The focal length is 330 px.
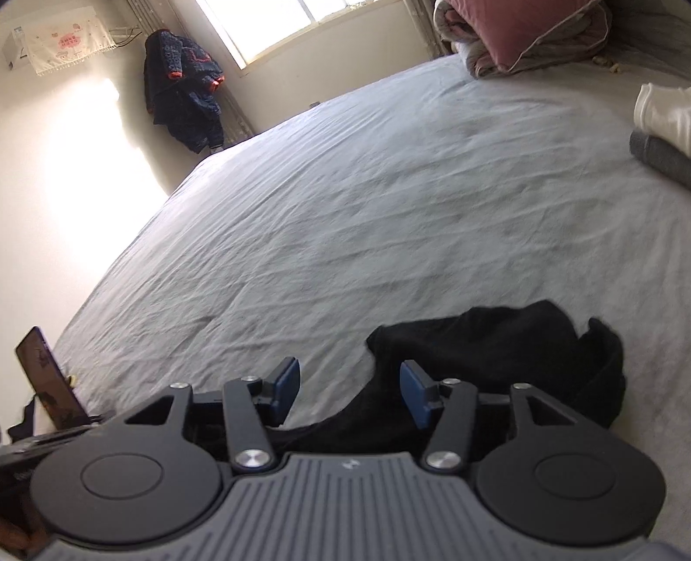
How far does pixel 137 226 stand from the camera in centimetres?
187.6

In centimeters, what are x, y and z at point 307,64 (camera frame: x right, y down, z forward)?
(-29.4, -167.3, 209.7)

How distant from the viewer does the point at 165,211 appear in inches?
50.97

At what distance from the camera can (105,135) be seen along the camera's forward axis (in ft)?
5.444

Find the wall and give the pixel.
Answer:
[79,171]

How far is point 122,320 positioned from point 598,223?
2.791 ft

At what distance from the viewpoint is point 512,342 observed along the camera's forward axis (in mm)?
165

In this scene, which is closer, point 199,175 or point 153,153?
point 199,175

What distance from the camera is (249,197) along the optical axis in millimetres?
727

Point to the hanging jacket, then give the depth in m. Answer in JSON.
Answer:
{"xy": [184, 88], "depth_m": 1.914}

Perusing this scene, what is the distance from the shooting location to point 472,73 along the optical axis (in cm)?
71.4

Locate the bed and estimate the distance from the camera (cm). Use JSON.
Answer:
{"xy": [389, 193], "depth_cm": 43.9}

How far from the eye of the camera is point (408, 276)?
0.302 m

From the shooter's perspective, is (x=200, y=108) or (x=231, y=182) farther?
(x=200, y=108)

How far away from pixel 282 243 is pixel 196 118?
2.222 m

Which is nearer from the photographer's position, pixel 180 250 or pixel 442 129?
pixel 442 129

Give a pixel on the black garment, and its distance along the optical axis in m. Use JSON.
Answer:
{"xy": [498, 341], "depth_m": 0.170}

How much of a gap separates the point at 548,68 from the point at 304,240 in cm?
75.6

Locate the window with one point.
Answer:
(298, 23)

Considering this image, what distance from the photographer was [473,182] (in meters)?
0.365

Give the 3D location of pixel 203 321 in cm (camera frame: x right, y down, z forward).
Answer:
(-20.0, 5.6, 42.3)

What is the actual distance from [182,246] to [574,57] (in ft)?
3.701
